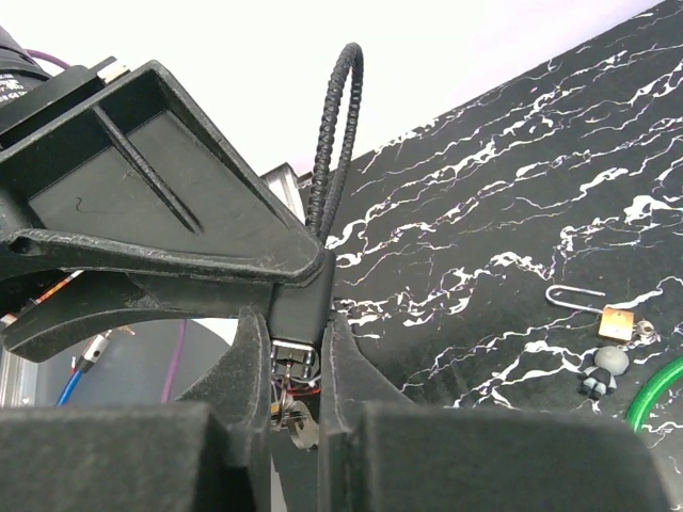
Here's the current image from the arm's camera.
Depth of the point at (567, 96) minus depth of the point at (254, 264), in metres? Reply in plain English.

0.495 m, approximately.

From where this photo was taken, how far away is the point at (108, 184), in metres? Reply in plain English.

The depth is 0.134 m.

Out of the point at (472, 319) and the point at (157, 225), which is closer in? Reply in plain English.

The point at (157, 225), by the look of it.

